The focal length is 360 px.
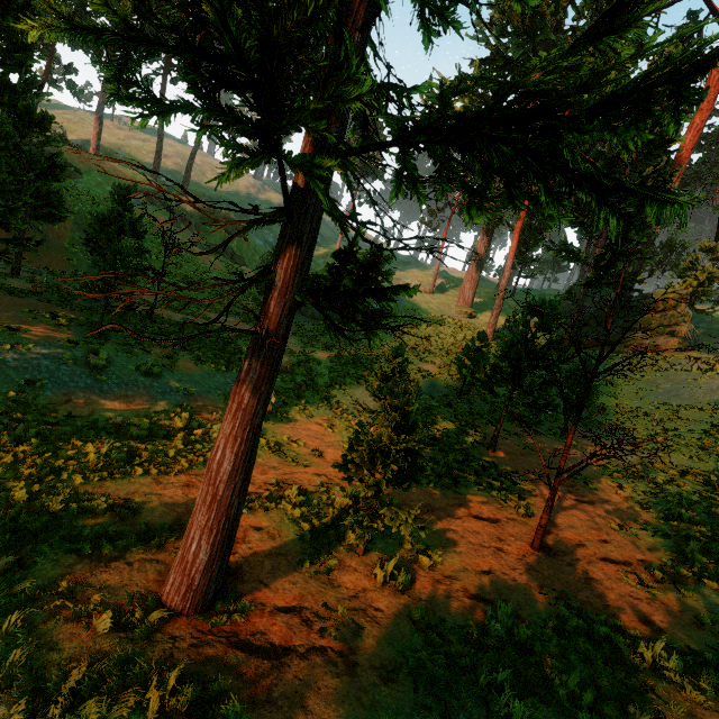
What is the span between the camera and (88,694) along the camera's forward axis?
345cm

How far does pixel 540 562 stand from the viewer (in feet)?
26.7

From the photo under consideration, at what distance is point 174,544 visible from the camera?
20.5ft

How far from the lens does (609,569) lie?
830 centimetres

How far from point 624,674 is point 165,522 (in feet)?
25.7

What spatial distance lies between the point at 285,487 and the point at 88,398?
6751 millimetres

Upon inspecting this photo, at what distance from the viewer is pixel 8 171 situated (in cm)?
1205

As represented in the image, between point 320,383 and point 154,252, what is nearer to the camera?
point 320,383

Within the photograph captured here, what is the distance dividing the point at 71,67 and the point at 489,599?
6195 centimetres

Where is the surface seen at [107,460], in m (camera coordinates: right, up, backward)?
(-5.69, -2.27, -8.12)

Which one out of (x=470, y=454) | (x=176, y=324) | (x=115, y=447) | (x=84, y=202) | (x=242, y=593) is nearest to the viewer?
(x=242, y=593)

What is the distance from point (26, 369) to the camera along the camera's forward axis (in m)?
10.6

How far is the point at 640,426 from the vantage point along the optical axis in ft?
62.2

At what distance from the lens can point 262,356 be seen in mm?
4773

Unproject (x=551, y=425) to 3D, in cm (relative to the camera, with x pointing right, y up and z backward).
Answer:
(965, -331, -1811)

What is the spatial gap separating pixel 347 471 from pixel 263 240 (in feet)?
196

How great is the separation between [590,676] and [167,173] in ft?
244

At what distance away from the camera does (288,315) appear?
15.9 feet

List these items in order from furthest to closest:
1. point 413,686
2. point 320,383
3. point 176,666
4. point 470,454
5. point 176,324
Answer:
point 176,324
point 320,383
point 470,454
point 413,686
point 176,666

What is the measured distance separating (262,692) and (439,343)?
27218 millimetres

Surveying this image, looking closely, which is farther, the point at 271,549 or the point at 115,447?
the point at 115,447

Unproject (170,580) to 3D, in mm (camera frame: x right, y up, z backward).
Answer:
(-2596, -3027, -4930)

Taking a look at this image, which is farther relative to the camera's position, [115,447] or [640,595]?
[115,447]
